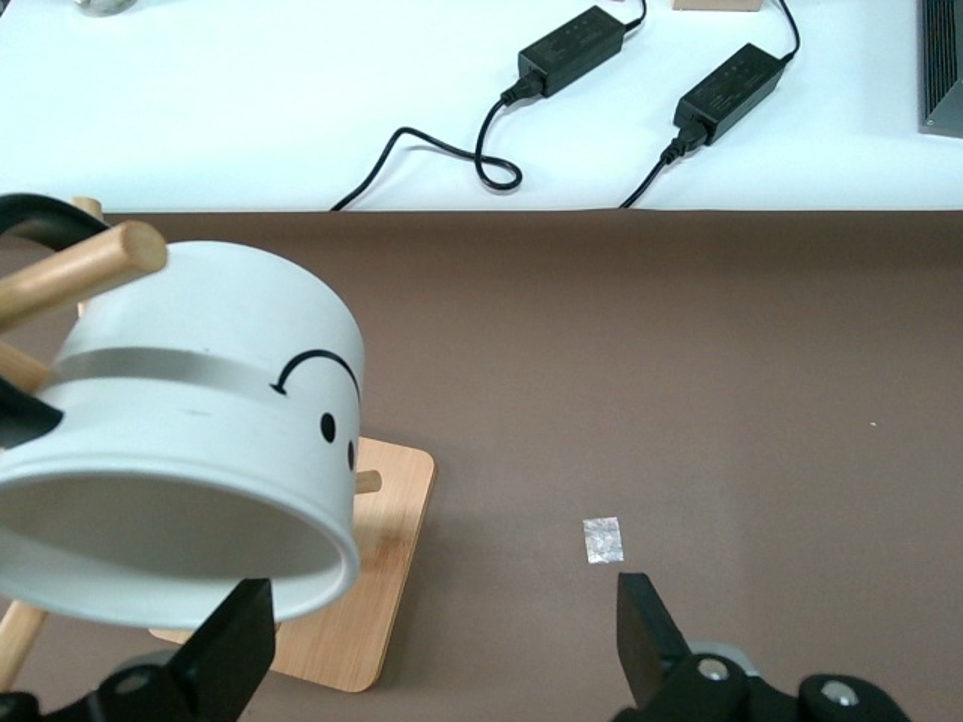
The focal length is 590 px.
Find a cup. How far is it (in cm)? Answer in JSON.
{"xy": [196, 438], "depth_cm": 12.7}
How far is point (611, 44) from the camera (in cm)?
58.3
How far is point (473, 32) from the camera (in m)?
0.623
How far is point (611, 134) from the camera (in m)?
0.554
